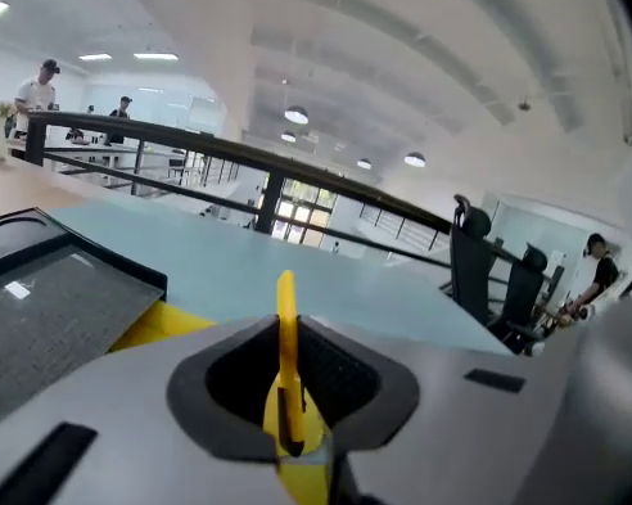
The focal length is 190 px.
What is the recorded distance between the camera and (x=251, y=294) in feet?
1.011

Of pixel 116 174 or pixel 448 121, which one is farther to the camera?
pixel 448 121

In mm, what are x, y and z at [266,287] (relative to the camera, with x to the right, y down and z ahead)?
(-88, 64, 346)

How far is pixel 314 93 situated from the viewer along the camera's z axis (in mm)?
3785

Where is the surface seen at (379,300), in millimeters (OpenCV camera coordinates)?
(155, 116, 471)

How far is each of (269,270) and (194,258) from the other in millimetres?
153

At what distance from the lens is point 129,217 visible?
334 mm

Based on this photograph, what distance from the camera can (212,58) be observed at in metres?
1.857

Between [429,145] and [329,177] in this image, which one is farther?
[429,145]

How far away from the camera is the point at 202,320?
0.169 meters

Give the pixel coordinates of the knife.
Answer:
(285, 342)

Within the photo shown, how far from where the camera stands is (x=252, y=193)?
6.653 metres

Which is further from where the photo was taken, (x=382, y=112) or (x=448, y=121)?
(x=382, y=112)

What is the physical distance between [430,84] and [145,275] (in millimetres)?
4623

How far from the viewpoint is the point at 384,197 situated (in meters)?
0.779

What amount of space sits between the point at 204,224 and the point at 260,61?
4806 mm

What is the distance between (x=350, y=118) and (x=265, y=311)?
18.673 feet

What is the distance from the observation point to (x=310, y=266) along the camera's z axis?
19.97 inches
